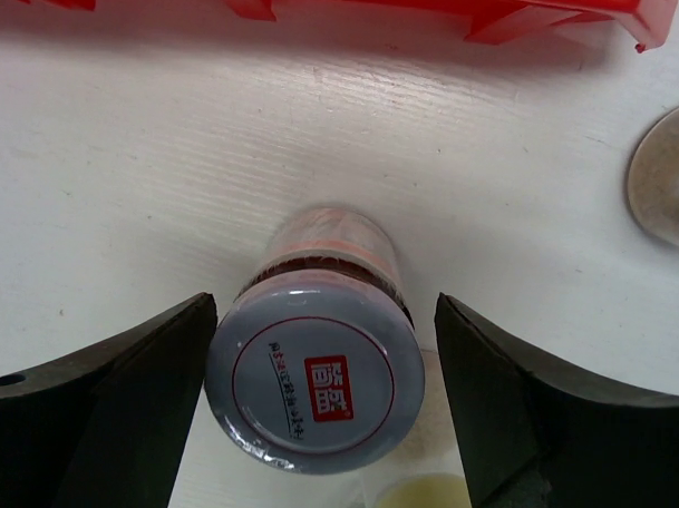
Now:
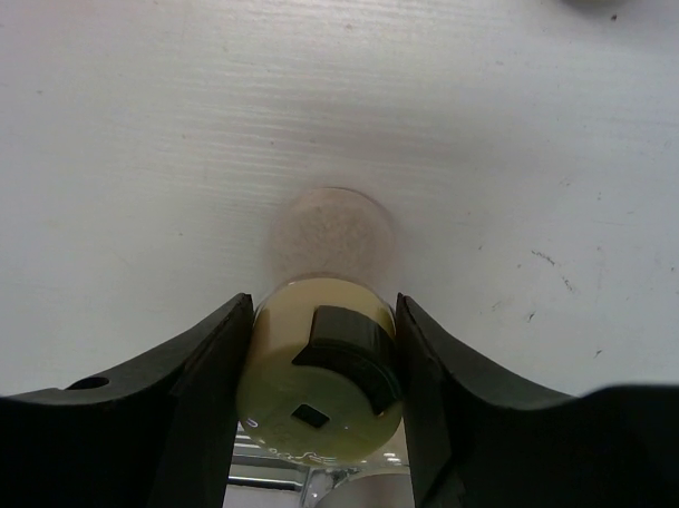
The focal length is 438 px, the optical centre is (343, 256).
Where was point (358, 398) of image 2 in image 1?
moved
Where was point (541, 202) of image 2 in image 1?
hidden
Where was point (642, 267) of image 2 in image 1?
hidden
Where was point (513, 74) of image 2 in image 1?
[588, 281]
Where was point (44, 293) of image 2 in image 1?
hidden
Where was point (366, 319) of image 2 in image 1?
moved
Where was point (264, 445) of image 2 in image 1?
moved
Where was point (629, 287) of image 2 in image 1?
hidden
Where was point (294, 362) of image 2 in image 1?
moved
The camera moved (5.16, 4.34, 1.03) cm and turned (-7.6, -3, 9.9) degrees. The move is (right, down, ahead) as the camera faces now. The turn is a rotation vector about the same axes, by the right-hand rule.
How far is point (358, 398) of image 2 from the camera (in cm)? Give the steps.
In image 1: it moved, so can't triangulate
Estimated depth ≈ 11.6 cm
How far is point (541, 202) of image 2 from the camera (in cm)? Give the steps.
In image 1: hidden, so can't triangulate
Estimated depth ≈ 21.3 cm
